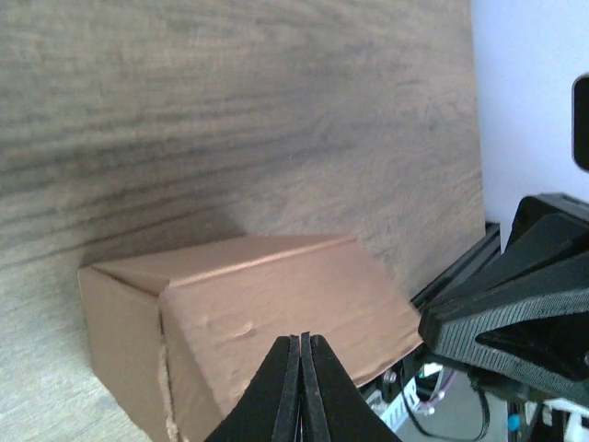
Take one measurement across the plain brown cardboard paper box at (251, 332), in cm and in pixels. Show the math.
Real size: about 16.4 cm
Edges: (93, 362), (408, 303)
Size in the image = sqrt((408 - 93)^2 + (362 - 303)^2) = 320 px
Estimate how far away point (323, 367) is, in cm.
7.1
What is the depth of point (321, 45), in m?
0.310
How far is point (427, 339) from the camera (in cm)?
13.5
